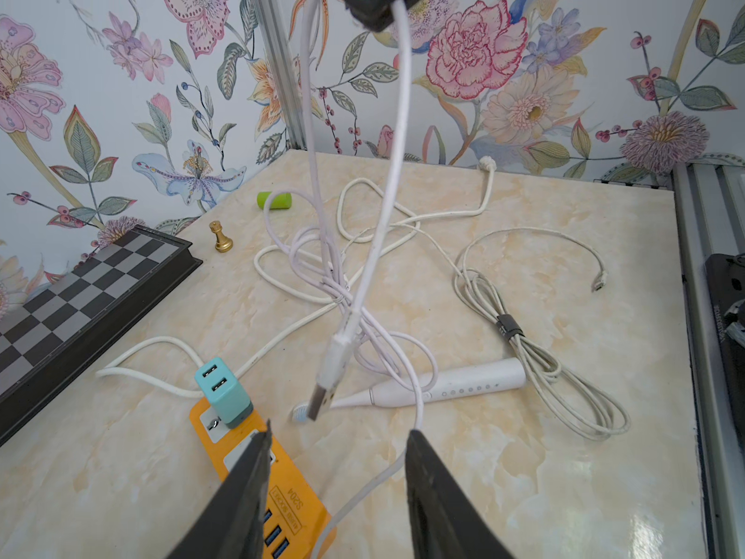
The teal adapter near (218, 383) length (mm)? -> ~56 millimetres
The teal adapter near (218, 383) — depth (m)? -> ~0.260 metres
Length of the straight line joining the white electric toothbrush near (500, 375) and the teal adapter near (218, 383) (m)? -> ~0.242 metres
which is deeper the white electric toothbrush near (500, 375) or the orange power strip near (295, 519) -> The white electric toothbrush
